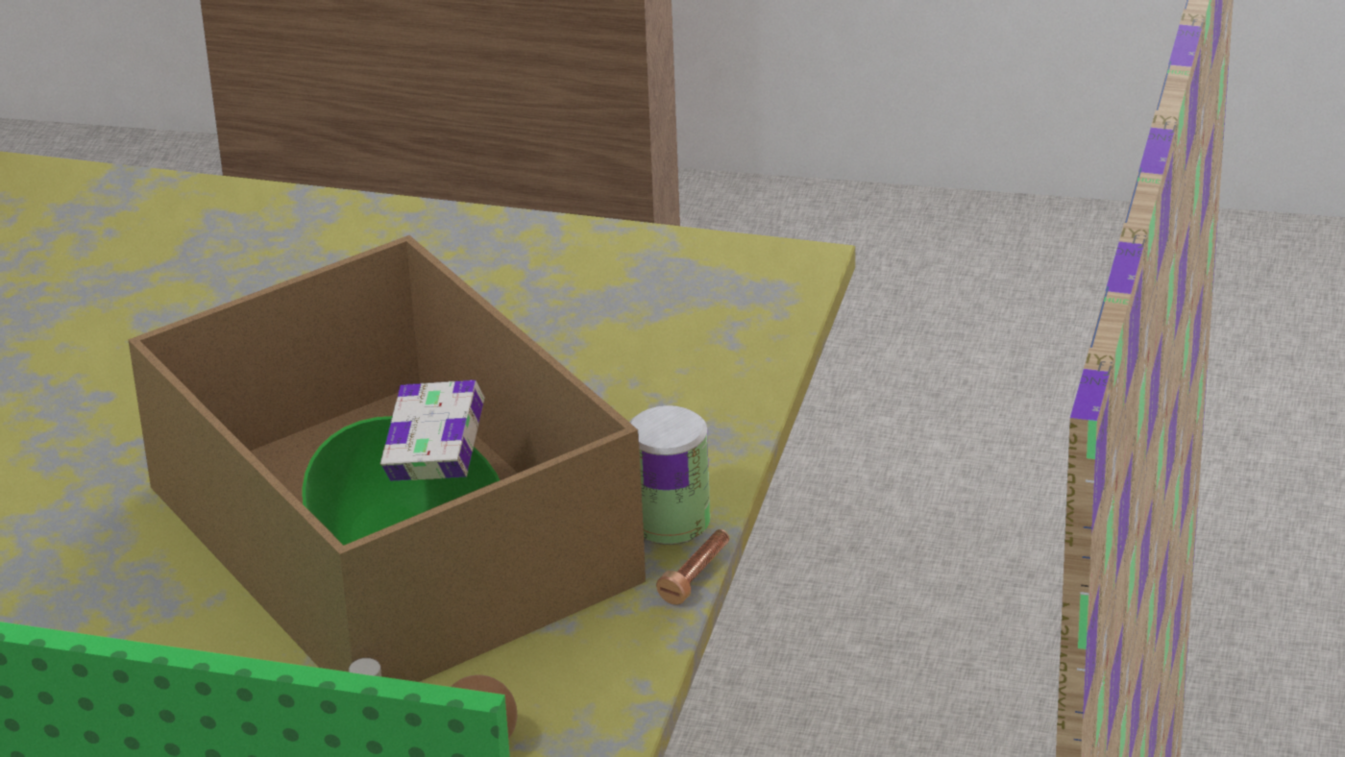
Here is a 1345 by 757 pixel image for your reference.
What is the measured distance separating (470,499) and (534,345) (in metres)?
0.237

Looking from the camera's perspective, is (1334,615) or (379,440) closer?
(379,440)

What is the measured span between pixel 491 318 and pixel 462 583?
306 millimetres

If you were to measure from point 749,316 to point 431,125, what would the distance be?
1582mm

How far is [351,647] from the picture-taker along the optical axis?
9.368 feet

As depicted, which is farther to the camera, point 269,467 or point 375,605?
point 269,467

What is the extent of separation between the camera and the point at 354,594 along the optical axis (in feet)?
9.282

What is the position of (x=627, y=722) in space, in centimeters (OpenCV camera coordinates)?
(-3.8, 29.6, 286.8)

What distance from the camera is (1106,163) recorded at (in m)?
5.277

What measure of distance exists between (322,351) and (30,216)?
54.0 cm

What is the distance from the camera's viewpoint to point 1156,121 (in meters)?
2.786

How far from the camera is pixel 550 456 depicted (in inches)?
121.67

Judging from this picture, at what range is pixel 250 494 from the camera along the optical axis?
2937mm

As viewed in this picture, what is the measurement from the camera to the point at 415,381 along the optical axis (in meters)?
3.289

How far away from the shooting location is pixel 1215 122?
10.465 feet

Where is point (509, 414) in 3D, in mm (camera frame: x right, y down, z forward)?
(-153, 34, 3135)
